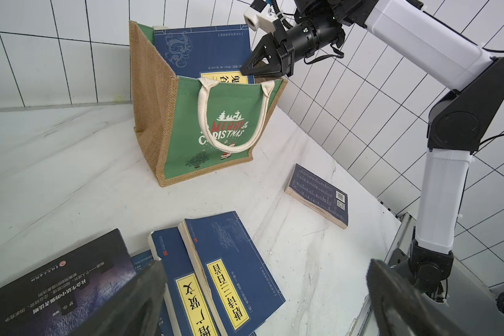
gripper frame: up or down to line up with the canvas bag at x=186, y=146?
down
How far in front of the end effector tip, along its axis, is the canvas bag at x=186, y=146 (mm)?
302 mm
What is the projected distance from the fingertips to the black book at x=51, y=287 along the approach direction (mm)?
87 mm
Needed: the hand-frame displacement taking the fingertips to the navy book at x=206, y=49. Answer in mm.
left 107 mm, up 73 mm and forward 378 mm
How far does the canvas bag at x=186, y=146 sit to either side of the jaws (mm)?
left 145 mm
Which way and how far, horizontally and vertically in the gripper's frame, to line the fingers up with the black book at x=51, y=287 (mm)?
left 244 mm and down 151 mm
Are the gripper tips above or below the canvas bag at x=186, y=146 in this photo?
below
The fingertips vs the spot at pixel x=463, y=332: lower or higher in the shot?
higher
